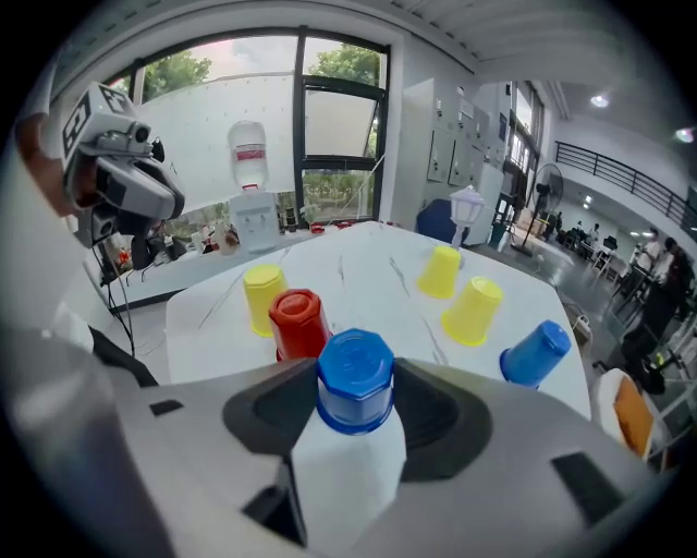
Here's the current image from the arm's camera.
**Question:** What is the distance between the camera and the surface at column 313, row 190 in millimeters? Number only.
**Answer:** 1600

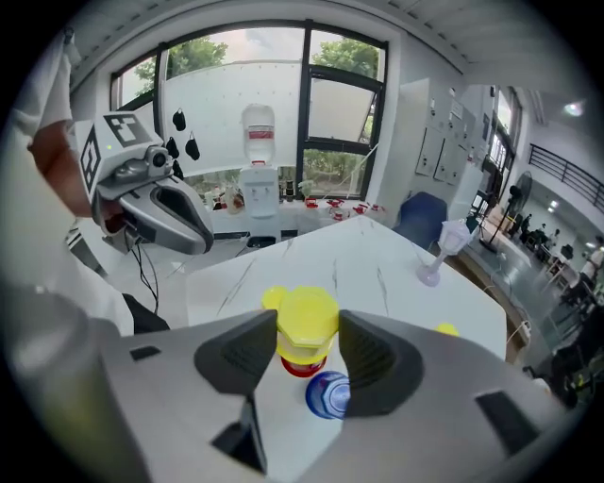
**Question:** What is the distance between the camera and the surface at column 343, row 341 in millimeters? Number only.
**Answer:** 99

